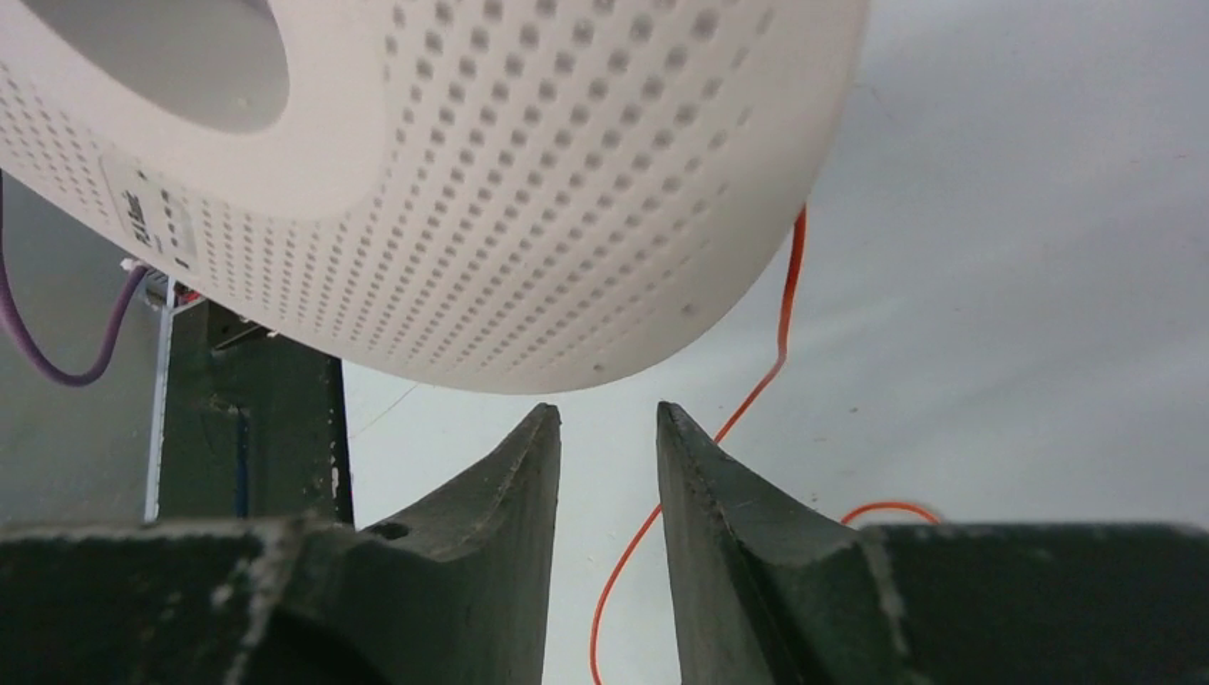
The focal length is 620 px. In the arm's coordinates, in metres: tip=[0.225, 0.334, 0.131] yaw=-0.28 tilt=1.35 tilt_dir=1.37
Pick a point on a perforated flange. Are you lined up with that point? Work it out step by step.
Perforated flange: pixel (501, 187)
Where the gripper would land, going straight down: (607, 415)
Offset right in the picture ≈ 0.008 m, ignoring height (the point only appears left of the landing spot because of the viewpoint)
Offset up in the picture ≈ 0.011 m
Picture right, in the arm's axes = (cos(yaw), sin(yaw)) = (cos(-0.28), sin(-0.28)) = (0.961, -0.276)
Picture up, in the arm's axes = (-sin(yaw), cos(yaw)) = (0.276, 0.961)
Move = offset right × picture right + offset up × picture up = 0.008 × (0.961, -0.276) + 0.011 × (0.276, 0.961) = (0.011, 0.008) m
Target = tip + move = (0.225, 0.334) + (0.011, 0.008) = (0.236, 0.342) m
Length of the move = √(0.011² + 0.008²) = 0.014 m
Lined up (within 0.02 m)? 0.014 < 0.02, so yes
